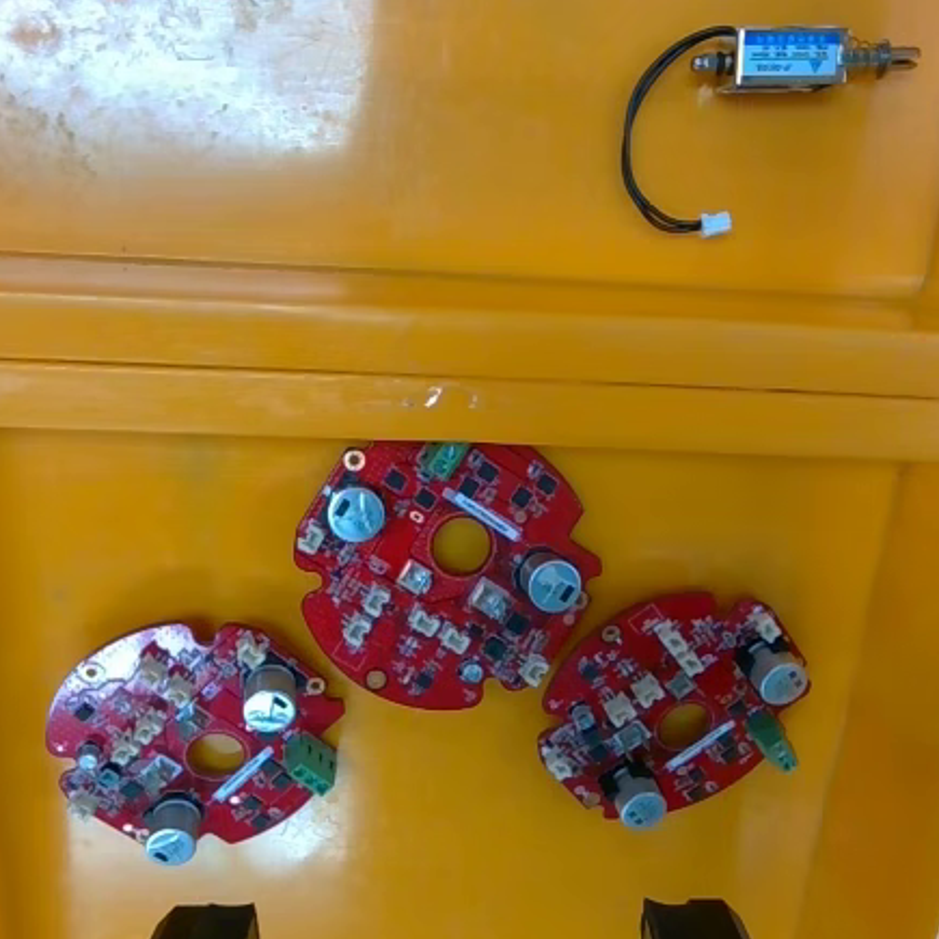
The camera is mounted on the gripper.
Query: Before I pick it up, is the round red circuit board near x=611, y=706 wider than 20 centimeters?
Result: No.
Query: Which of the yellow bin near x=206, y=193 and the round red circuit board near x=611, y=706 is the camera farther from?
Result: round red circuit board
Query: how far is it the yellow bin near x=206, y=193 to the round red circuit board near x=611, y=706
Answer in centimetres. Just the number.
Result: 19.9
